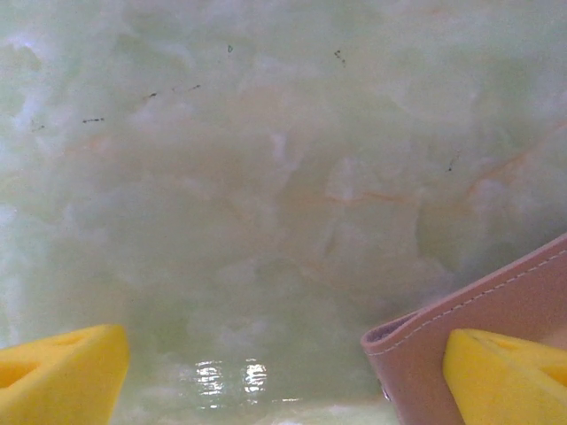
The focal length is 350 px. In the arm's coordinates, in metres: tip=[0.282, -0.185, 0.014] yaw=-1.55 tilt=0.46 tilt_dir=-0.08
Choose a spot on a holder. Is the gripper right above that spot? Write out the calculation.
Holder: at (418, 368)
Spot straight below the gripper: (287, 317)
Offset right in the picture ≈ 0.036 m
Offset up in the picture ≈ -0.012 m
Picture right, in the arm's axes = (cos(yaw), sin(yaw)) = (cos(-1.55), sin(-1.55)) = (0.021, -1.000)
Picture up, in the arm's axes = (-sin(yaw), cos(yaw)) = (1.000, 0.021)
Move = offset right × picture right + offset up × picture up = 0.036 × (0.021, -1.000) + (-0.012) × (1.000, 0.021) = (-0.011, -0.036) m
Goal = tip + move = (0.282, -0.185) + (-0.011, -0.036) = (0.271, -0.221) m
Distance to move = √((-0.011)² + (-0.036)²) = 0.038 m
Lined up (within 0.02 m)? 0.038 ≥ 0.02, so no
